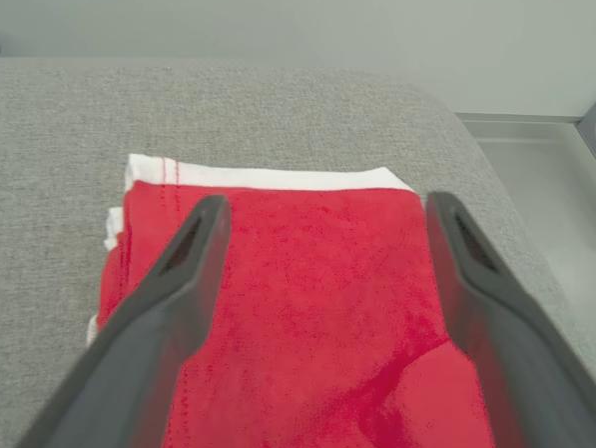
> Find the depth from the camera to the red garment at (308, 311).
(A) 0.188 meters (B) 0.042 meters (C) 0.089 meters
(A)
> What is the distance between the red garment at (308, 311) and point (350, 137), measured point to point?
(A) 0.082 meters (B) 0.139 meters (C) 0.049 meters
(B)
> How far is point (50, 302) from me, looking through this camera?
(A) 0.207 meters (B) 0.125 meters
(A)
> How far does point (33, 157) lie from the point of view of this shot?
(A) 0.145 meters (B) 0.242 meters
(B)
